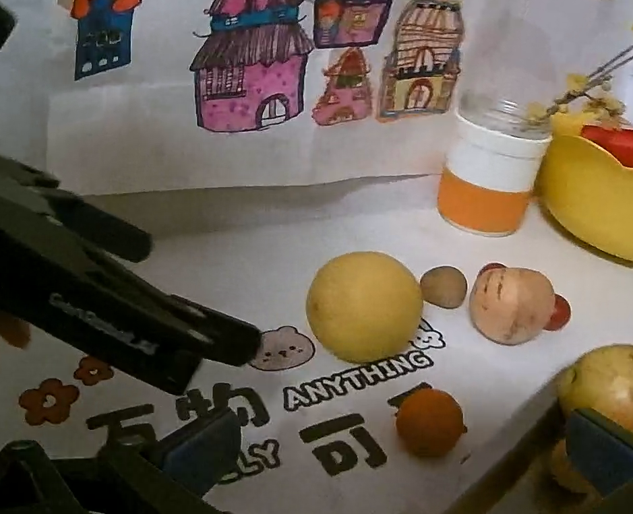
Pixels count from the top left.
Question: What is the range offset of the spot at x=222, y=162 behind the yellow-green pear at x=620, y=389, in inches? A rough figure will do. Reply in plain English.
Answer: by 6 inches

Question: What is the range offset of the cherry tomato at x=563, y=311 behind the big yellow fruit at x=364, y=314, in inches? A rough figure will do. Reply in plain English.
Answer: by 2 inches

Question: What is the range offset of the brown kiwi at x=443, y=287 behind the striped pale melon at x=512, y=308, in inches? A rough figure will do. Reply in plain English.
Answer: by 2 inches

Question: What is the range offset of the jar at x=489, y=176 behind the small orange at x=429, y=422, in inches? A rough figure will do. Reply in plain English.
Answer: by 7 inches

